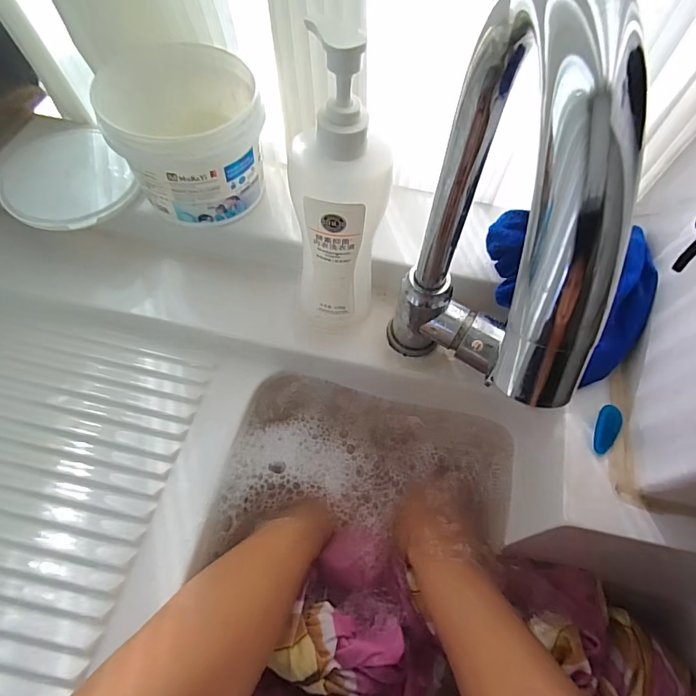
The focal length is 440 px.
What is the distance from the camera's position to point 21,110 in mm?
457

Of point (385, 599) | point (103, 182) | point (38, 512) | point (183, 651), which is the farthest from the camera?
point (103, 182)

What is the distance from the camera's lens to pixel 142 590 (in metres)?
0.32

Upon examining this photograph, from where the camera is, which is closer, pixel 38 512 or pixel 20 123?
pixel 38 512

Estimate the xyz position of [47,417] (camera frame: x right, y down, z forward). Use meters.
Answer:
(-0.237, 0.055, 0.361)

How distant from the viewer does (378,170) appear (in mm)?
274

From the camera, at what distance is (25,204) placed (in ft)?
1.31

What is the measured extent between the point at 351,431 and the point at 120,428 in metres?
0.19

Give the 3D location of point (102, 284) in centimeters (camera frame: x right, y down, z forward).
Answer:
(-24.1, -6.2, 44.9)

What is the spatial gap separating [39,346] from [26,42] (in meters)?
0.27

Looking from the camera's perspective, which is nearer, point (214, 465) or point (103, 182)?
point (214, 465)

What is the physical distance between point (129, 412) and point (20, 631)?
15.6 cm

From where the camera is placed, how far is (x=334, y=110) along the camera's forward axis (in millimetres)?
247

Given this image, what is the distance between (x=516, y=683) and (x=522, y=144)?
1.389 ft

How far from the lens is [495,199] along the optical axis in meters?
0.44

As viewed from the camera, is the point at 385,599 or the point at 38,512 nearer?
the point at 38,512

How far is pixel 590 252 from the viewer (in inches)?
4.00

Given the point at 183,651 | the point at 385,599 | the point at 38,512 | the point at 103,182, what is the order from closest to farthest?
the point at 183,651
the point at 38,512
the point at 385,599
the point at 103,182

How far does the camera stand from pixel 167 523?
341 millimetres

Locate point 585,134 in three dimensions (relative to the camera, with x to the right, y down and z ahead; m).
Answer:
(0.053, -0.048, 0.098)

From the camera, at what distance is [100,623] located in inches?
11.89

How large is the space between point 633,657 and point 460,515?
0.18 m

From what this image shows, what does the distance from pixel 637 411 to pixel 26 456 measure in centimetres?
46.2
